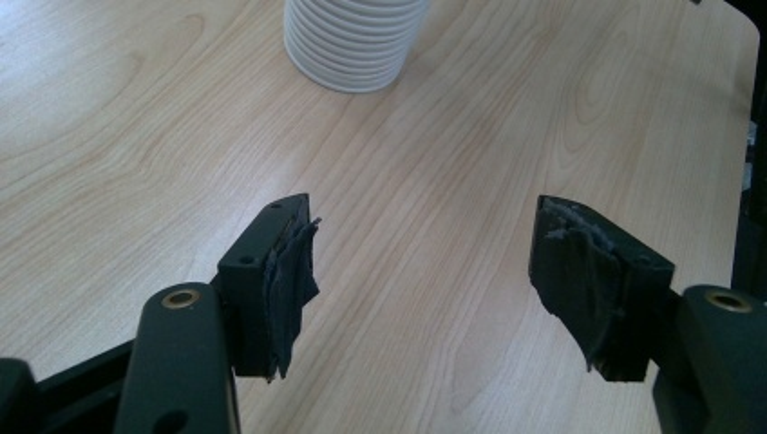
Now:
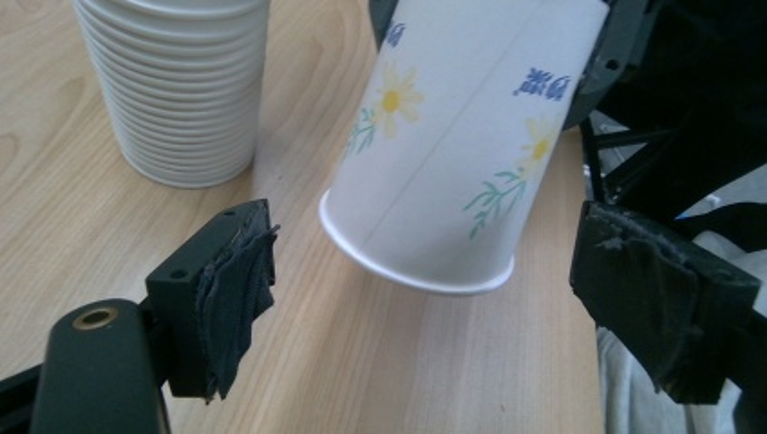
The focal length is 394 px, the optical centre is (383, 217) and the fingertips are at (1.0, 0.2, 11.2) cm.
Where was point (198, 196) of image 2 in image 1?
[344, 101]
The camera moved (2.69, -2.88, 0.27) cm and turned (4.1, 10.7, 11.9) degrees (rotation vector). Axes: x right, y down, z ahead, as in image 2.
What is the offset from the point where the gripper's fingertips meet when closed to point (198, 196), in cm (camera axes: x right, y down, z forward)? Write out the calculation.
In image 1: (344, 101)
Lens distortion: small
Without the rotation = (344, 101) rotated by (-4.1, -10.7, -11.9) degrees = (248, 145)
Parallax in y = 145 - 196 = -51 px
Pixels from centre = 145 - 217 = -72 px
Depth = (focal length · move down - pixels from centre · move ahead) / parallax = (394 · (-2.88) - (-72) · 0.27) / (-51) = (-1134.72 - (-19.44)) / (-51) = -1115.28 / (-51) = 21.9 cm
Right of the camera = (x - centre x) · depth / focal length = (198 - 383) · 21.9 / 394 = -10.3 cm
Down from the camera = (y - centre y) · depth / focal length = (196 - 217) · 21.9 / 394 = -1.2 cm
Offset = (right, down, depth) - fingertips = (-10.3, -1.2, 21.9) - (1.0, 0.2, 11.2) = (-11.3, -1.4, 10.7) cm
If I closed now, would that point be between the fingertips? no
